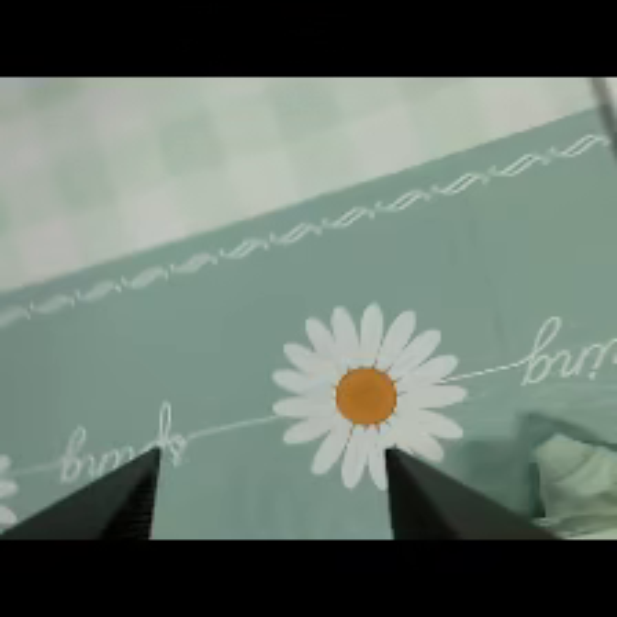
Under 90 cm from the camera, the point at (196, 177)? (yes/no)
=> Yes.
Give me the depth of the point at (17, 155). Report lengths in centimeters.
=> 44.7
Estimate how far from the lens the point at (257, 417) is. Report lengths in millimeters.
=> 418
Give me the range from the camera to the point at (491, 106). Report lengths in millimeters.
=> 388
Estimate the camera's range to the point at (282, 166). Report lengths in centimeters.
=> 41.3
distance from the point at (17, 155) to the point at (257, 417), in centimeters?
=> 25.0
